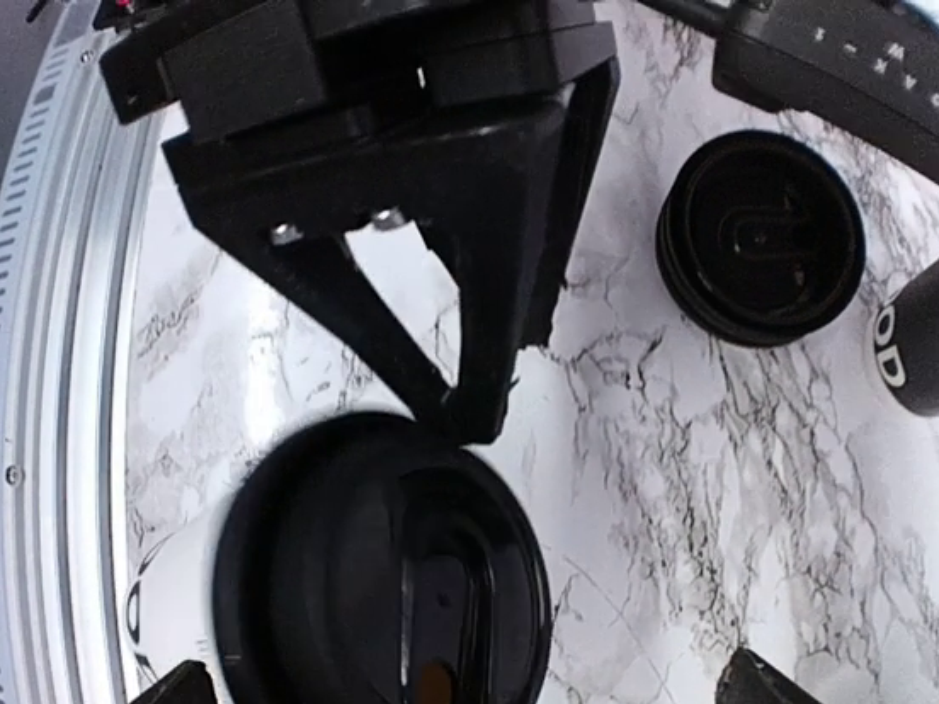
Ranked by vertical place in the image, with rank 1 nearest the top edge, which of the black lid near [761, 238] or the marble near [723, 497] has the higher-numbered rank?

The marble.

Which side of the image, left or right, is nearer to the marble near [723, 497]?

Right.

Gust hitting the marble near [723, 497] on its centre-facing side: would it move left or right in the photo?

Right.

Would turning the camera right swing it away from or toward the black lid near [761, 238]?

Toward.

